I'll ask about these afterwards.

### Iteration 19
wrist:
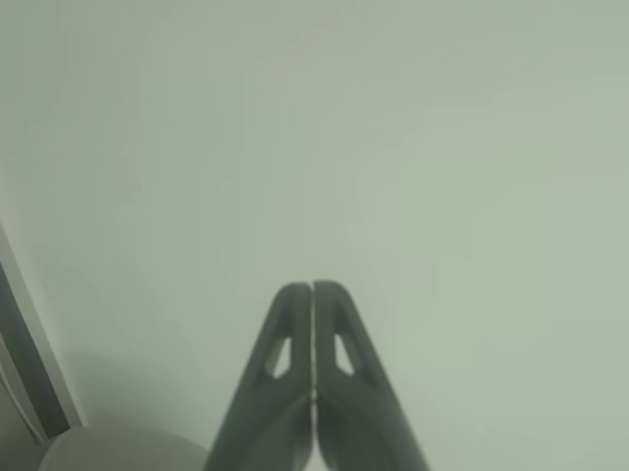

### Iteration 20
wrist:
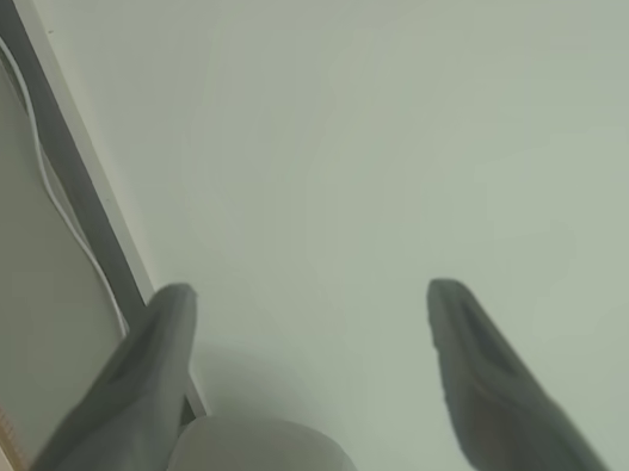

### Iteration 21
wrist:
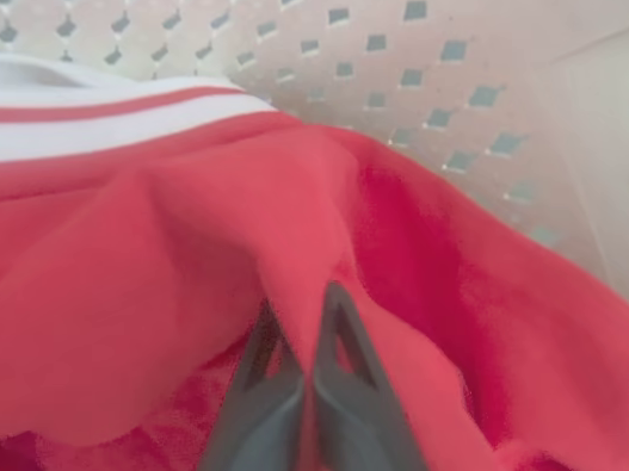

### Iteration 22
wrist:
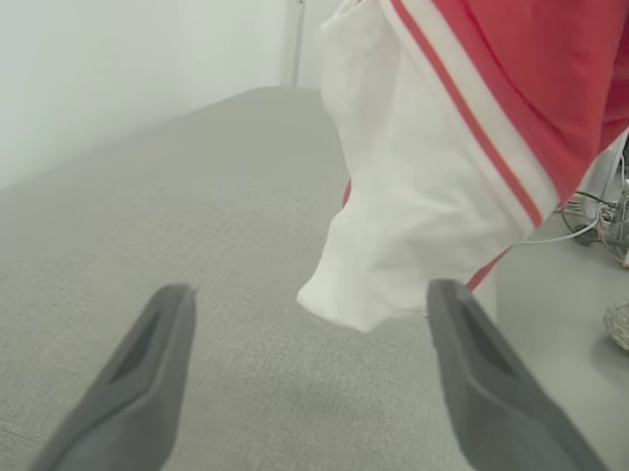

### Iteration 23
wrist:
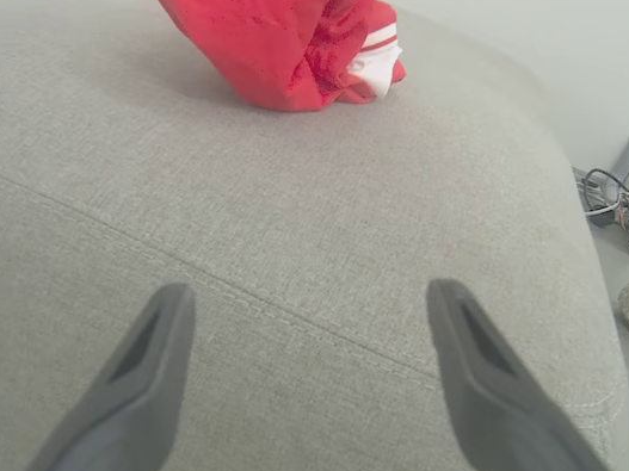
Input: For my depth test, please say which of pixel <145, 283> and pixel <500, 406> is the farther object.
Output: pixel <145, 283>
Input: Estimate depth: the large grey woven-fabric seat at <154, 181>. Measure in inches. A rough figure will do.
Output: 11 inches
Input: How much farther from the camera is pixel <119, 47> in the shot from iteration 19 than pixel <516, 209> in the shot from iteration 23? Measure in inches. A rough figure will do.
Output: 10 inches
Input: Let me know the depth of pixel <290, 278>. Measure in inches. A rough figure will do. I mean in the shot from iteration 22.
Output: 18 inches
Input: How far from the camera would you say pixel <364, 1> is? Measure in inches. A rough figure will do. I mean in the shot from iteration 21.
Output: 5 inches
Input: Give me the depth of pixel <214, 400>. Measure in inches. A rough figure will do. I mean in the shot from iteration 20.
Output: 37 inches
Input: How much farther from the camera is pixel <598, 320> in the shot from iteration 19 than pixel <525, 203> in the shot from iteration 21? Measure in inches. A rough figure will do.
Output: 24 inches
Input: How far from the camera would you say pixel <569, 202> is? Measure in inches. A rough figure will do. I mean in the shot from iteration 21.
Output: 5 inches
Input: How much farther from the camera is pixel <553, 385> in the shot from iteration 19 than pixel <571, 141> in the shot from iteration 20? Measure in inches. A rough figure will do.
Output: 7 inches
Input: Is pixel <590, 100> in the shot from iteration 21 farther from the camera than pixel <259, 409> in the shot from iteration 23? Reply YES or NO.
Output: NO
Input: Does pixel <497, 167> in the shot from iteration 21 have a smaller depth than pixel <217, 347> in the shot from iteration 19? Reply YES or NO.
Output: YES
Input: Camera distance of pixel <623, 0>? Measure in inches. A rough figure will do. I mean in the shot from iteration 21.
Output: 4 inches
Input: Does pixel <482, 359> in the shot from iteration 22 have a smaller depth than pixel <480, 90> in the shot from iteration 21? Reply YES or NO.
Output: YES
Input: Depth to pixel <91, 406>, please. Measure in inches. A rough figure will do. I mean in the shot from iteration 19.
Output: 36 inches
